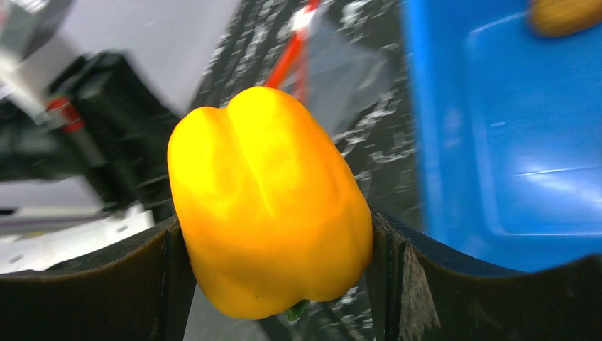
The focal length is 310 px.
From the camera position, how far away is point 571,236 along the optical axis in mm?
289

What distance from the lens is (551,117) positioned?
1.002 feet

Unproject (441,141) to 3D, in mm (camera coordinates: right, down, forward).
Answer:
(119, -27, 260)

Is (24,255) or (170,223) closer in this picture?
(170,223)

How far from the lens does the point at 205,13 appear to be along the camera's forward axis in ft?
1.98

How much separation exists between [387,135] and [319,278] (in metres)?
0.33

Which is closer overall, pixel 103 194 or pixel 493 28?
pixel 103 194

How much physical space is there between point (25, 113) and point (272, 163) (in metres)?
0.19

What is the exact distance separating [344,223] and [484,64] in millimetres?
340

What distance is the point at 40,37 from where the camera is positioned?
16.2 centimetres

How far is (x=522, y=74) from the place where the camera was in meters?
0.32

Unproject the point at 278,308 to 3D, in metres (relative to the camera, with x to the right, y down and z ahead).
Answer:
(-0.008, 0.047, 0.106)

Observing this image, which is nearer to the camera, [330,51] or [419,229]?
[419,229]

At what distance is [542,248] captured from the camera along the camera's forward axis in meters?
0.30

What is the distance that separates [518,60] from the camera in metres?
0.33

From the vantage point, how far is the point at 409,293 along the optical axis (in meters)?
0.09

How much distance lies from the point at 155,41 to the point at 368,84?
419 millimetres

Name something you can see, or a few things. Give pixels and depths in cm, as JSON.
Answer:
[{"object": "orange-yellow pepper", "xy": [270, 213], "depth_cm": 9.7}]
